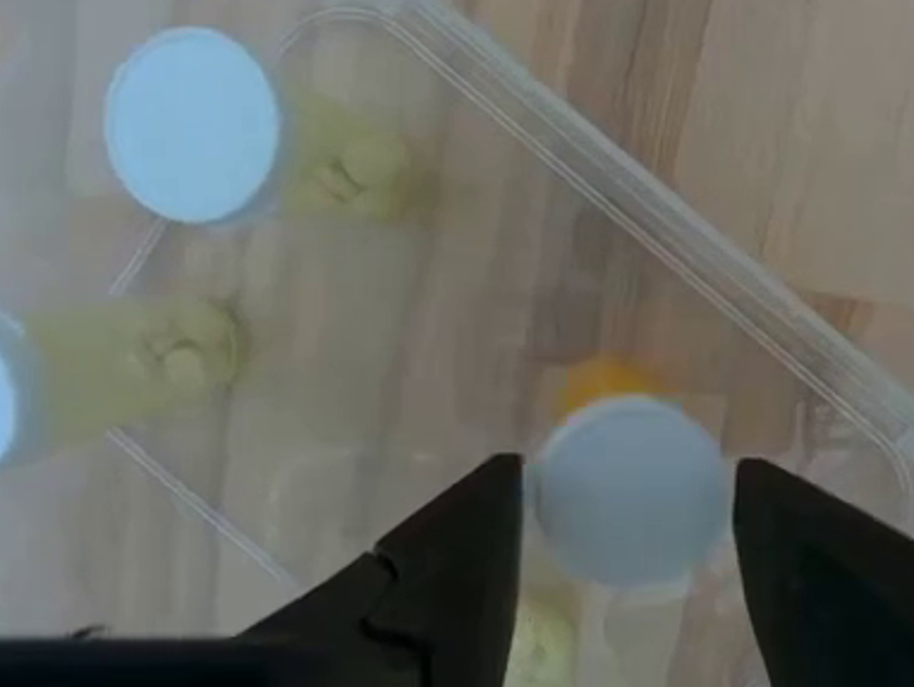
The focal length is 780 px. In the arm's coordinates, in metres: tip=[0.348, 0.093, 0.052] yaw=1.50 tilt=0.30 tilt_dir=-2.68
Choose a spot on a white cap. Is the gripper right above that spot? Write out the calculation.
White cap: at (192, 106)
Going straight down, the gripper lands at: (644, 502)
Offset right in the picture ≈ -0.062 m
Offset up in the picture ≈ 0.056 m
Picture right, in the arm's axes = (cos(yaw), sin(yaw)) = (cos(1.50), sin(1.50)) = (0.071, 0.997)
Picture up, in the arm's axes = (-sin(yaw), cos(yaw)) = (-0.997, 0.071)
Move = offset right × picture right + offset up × picture up = -0.062 × (0.071, 0.997) + 0.056 × (-0.997, 0.071) = (-0.060, -0.058) m
New position = tip + move = (0.348, 0.093) + (-0.060, -0.058) = (0.288, 0.035) m
Length of the move = √((-0.060)² + (-0.058)²) = 0.083 m
Lined up (within 0.02 m)? 0.083 ≥ 0.02, so no
